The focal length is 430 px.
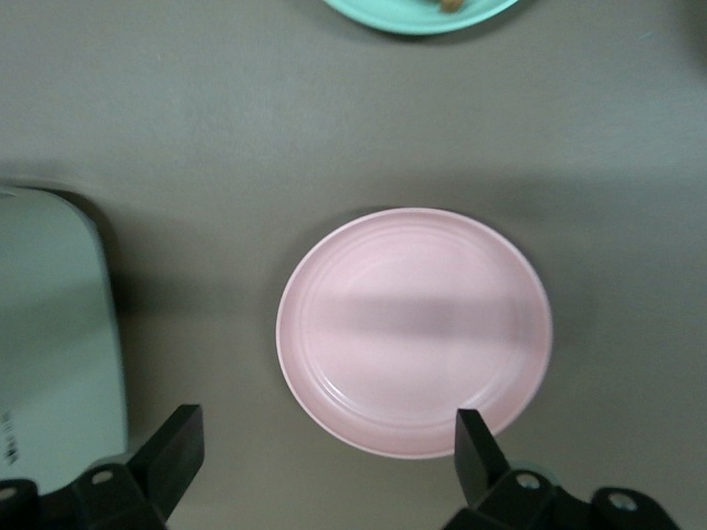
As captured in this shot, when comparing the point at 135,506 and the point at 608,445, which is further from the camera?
the point at 608,445

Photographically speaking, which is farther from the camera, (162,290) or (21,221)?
(162,290)

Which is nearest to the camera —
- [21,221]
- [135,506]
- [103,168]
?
[135,506]

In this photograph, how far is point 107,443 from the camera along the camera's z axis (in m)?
0.330

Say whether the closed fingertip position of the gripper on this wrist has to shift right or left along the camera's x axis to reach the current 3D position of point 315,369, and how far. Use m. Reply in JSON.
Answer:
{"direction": "left", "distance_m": 0.023}

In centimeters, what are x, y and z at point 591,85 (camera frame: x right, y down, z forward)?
(15.5, -12.2, 28.1)

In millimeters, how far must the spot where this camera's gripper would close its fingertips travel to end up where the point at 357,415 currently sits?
192

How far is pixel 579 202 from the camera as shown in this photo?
30.1 centimetres

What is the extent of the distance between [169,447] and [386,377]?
0.235 metres

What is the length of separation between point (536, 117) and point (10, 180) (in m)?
0.387

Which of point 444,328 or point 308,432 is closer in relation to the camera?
point 444,328

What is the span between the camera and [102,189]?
1.049ft

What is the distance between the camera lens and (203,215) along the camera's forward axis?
0.321 meters

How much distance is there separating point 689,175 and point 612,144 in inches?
2.29

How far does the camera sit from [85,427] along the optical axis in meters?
0.300

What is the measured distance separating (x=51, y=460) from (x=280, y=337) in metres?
0.162

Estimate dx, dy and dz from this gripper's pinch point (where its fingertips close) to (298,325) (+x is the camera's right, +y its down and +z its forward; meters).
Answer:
(-0.034, -0.020, 0.162)

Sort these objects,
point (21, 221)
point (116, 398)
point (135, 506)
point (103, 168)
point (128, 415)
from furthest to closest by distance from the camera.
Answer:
point (128, 415), point (116, 398), point (103, 168), point (21, 221), point (135, 506)

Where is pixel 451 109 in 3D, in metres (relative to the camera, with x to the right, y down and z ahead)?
(0.064, -0.109, 0.290)

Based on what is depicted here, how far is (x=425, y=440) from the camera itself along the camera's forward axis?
344mm

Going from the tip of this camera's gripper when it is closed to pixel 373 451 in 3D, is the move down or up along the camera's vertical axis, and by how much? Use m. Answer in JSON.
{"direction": "down", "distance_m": 0.083}

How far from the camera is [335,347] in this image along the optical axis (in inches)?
13.32

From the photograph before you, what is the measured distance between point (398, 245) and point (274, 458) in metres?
0.219

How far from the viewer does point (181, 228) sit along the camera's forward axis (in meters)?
0.324

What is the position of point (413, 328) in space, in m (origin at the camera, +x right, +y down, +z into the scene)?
(0.044, 0.045, 0.332)

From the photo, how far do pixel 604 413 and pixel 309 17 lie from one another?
37.1 cm

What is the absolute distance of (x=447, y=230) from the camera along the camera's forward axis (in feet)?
1.004
